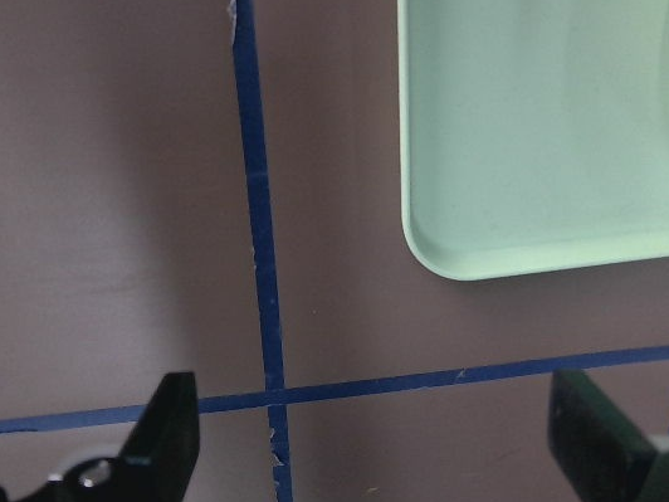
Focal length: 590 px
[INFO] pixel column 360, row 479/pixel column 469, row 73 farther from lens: pixel column 360, row 479
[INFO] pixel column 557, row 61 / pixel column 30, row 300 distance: 0.257 meters
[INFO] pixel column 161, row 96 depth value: 0.238 meters
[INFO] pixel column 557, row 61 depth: 0.255 meters
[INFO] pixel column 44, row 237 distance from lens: 0.255 meters
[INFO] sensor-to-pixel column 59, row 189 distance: 0.248 meters
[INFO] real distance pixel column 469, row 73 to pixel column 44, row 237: 0.197 meters
